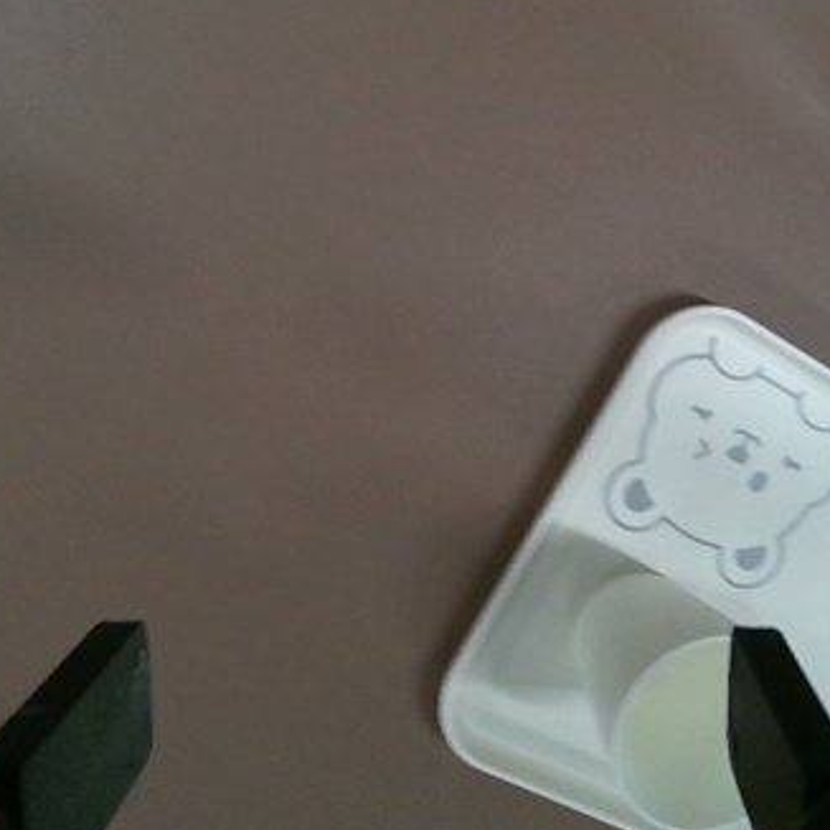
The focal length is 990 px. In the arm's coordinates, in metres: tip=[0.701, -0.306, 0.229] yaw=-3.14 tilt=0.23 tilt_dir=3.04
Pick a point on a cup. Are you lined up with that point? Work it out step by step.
Cup: pixel (653, 651)
Where the gripper would land: (338, 403)
Gap right in the image: about 0.103 m
Gap up in the image: about -0.082 m
Image right, in the arm's axes = (cos(yaw), sin(yaw)) = (cos(-3.14), sin(-3.14)) = (-1.000, -0.002)
Image up, in the arm's axes = (-sin(yaw), cos(yaw)) = (0.002, -1.000)
Move = gap right * image right + gap up * image up = 0.103 * (-1.000, -0.002) + (-0.082) * (0.002, -1.000) = (-0.103, 0.082) m
Target = tip + move = (0.701, -0.306) + (-0.103, 0.082) = (0.598, -0.224) m
Length of the move = sqrt((-0.103)^2 + 0.082^2) = 0.132 m
Lined up (within 0.02 m)? 0.132 >= 0.02, so no
